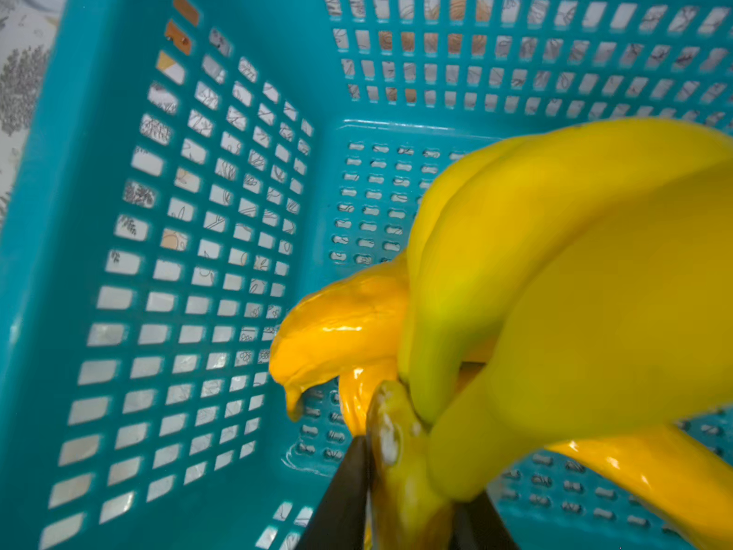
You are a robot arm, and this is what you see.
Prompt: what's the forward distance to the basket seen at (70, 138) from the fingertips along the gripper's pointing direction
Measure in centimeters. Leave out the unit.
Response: 3.0

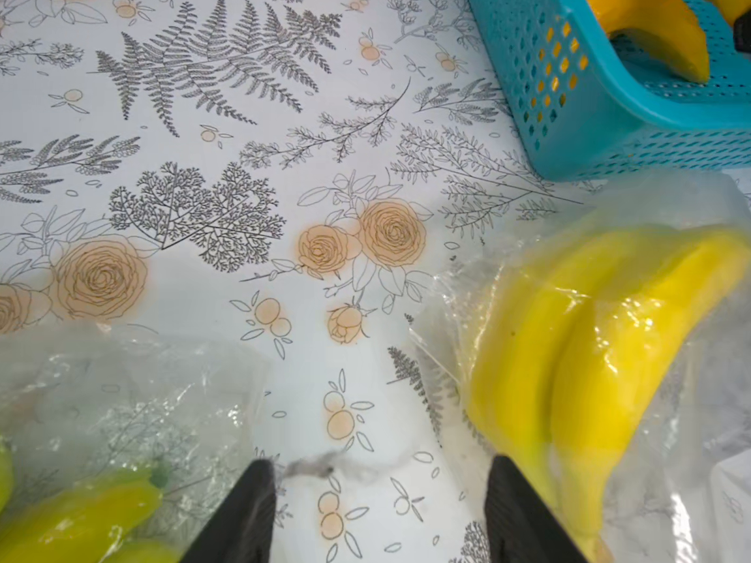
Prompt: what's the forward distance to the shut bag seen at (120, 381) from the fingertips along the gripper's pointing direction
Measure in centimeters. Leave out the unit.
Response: 7.9

